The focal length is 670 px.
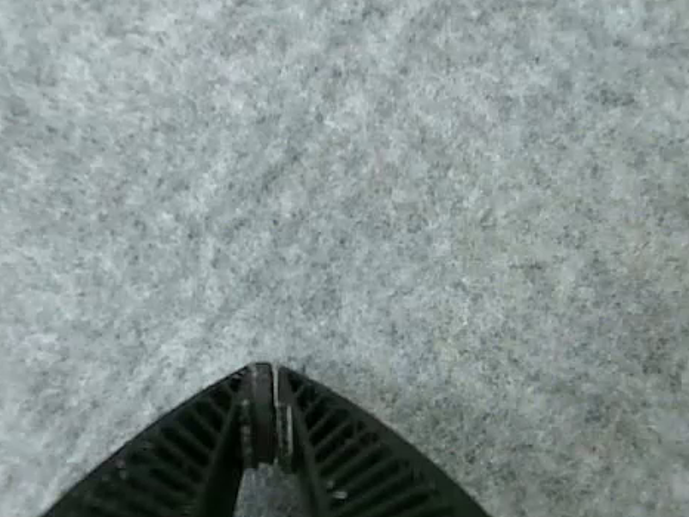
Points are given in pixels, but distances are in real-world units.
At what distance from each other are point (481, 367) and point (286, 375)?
40 mm

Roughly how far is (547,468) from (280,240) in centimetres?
6.8

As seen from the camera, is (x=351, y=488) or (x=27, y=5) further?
(x=27, y=5)

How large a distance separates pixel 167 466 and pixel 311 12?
0.09 meters

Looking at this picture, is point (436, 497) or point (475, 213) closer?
point (436, 497)

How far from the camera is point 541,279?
0.14m

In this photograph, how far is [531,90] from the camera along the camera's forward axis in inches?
5.41

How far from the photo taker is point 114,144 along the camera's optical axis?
0.13 metres

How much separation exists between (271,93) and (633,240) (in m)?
0.08

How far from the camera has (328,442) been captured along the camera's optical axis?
100 mm

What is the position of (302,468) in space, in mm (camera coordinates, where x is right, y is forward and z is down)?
(-6, 100, 32)

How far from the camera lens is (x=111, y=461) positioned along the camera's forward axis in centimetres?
9.5

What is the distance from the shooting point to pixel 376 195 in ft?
0.43

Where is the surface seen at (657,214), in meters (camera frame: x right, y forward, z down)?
(0.063, 0.141, -0.009)

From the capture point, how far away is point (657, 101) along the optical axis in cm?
14.2

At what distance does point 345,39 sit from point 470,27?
0.087 feet

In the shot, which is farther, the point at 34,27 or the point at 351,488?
the point at 34,27

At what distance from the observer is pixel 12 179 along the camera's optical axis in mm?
125

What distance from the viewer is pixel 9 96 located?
126 mm

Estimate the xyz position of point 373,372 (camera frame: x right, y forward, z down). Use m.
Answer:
(0.006, 0.132, 0.022)
